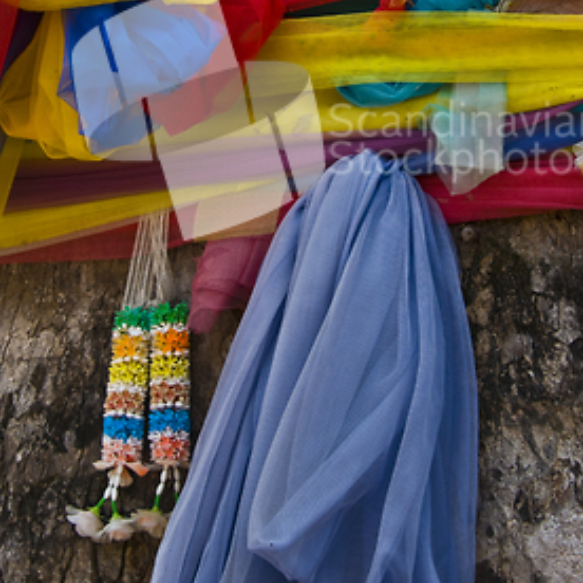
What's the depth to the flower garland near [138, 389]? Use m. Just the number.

1.24

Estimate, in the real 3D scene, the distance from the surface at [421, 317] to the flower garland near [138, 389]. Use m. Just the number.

0.28

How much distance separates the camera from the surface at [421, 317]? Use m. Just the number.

1.16

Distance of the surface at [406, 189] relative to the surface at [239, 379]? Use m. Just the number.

0.23

